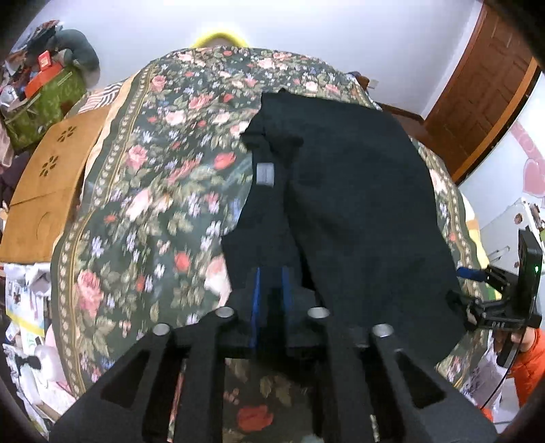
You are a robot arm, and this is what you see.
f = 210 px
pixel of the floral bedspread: (153,204)
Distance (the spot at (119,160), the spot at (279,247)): 0.354 m
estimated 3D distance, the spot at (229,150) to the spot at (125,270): 0.201 m
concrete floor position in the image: not found
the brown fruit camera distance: no brown fruit visible
